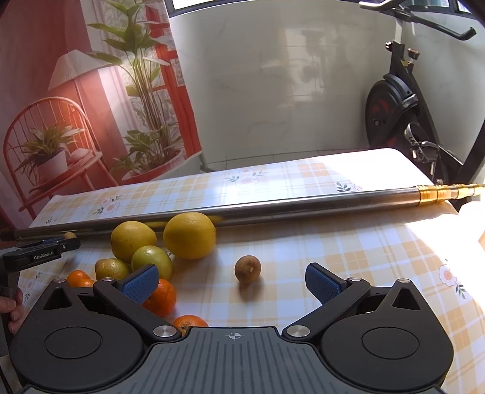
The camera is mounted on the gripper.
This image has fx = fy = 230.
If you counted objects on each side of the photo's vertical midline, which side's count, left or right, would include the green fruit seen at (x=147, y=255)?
left
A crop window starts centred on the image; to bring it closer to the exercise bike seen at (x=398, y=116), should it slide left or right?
right
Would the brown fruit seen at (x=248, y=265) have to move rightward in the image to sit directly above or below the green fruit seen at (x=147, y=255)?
no
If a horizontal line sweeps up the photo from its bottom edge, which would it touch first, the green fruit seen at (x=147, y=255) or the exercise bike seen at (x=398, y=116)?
the green fruit
